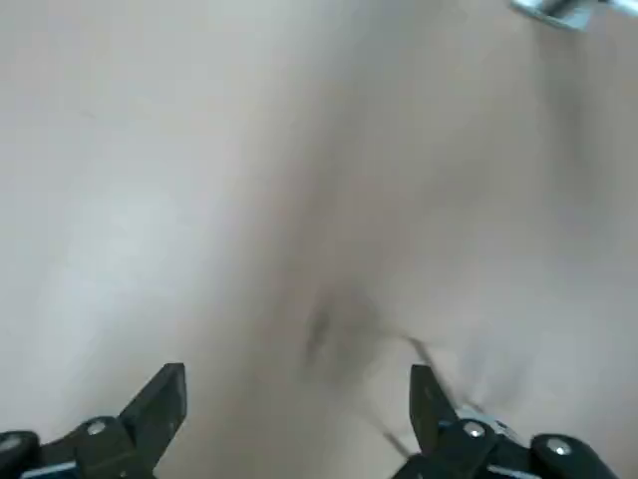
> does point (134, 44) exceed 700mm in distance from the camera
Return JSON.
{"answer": false}
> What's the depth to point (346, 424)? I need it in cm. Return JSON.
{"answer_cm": 44.6}
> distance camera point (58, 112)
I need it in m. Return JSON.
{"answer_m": 0.396}
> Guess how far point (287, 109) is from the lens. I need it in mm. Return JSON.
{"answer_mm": 406}
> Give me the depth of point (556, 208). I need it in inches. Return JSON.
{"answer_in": 16.9}
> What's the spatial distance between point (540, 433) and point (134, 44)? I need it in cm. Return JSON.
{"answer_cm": 62.9}
